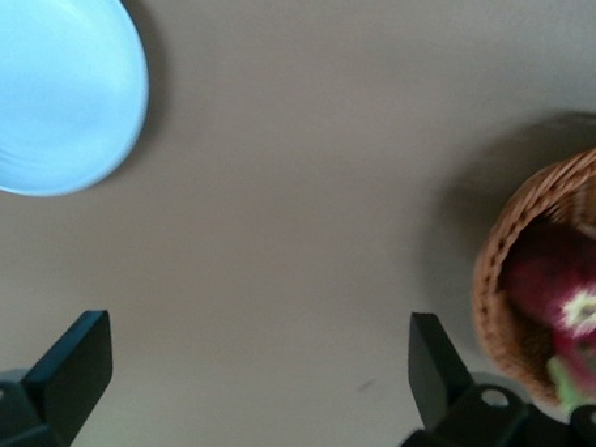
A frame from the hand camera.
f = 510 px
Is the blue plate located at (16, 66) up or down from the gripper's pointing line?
Up
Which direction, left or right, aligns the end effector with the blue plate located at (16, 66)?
Left
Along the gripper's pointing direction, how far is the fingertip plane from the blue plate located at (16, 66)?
24.5 centimetres
